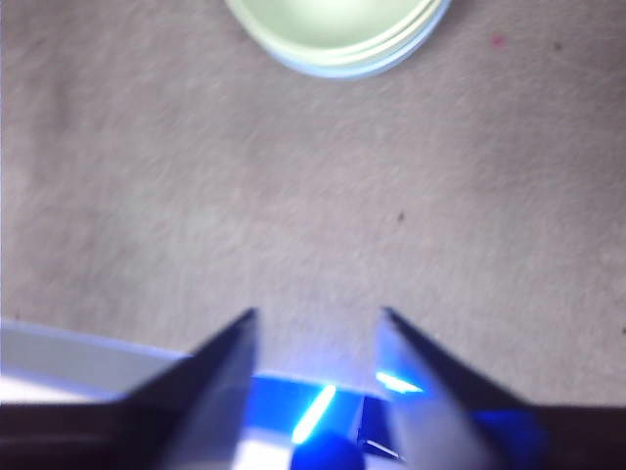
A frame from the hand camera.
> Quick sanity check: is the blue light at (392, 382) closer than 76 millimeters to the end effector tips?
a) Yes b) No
a
